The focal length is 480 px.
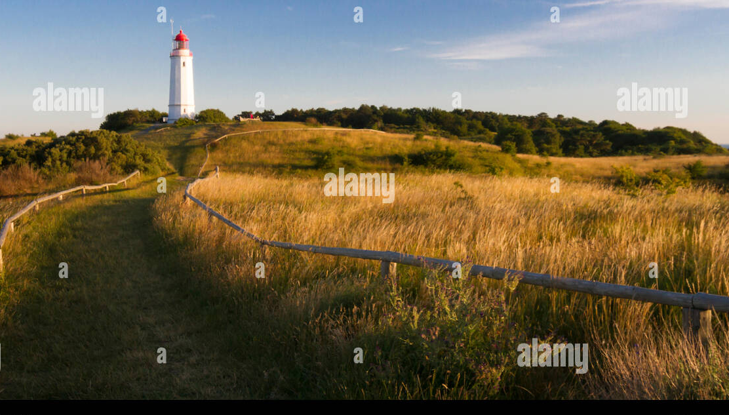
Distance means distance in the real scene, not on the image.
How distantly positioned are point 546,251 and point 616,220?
4187mm

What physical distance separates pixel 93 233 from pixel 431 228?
791 cm

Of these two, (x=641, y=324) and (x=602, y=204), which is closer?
(x=641, y=324)

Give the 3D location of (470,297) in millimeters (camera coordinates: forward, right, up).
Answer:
(4360, 965, -824)

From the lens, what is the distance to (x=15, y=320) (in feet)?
19.1

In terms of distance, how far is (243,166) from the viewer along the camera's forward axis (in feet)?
104

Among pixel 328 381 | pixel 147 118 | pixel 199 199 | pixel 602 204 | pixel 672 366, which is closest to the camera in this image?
pixel 672 366

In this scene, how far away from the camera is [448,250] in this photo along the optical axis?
21.9ft

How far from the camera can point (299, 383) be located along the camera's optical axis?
4177mm

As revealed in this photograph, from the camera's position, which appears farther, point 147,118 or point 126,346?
point 147,118

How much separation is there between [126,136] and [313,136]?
15.1 meters

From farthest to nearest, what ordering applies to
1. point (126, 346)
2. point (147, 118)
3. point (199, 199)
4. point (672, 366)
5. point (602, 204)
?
point (147, 118) → point (199, 199) → point (602, 204) → point (126, 346) → point (672, 366)

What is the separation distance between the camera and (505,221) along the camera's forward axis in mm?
9120

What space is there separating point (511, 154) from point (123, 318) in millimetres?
33867

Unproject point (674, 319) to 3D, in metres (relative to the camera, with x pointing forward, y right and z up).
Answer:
(4.36, 2.81, -1.02)

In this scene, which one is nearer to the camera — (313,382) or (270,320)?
(313,382)

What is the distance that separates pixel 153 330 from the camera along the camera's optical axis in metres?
5.71

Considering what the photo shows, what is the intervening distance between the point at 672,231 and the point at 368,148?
29950mm

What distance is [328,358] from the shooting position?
432cm

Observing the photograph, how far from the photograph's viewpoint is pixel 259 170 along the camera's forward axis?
1210 inches

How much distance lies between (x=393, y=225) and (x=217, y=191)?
28.0ft

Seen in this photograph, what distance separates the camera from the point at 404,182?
20669 mm

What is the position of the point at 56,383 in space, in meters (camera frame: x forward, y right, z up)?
(4.43, -2.89, -1.65)
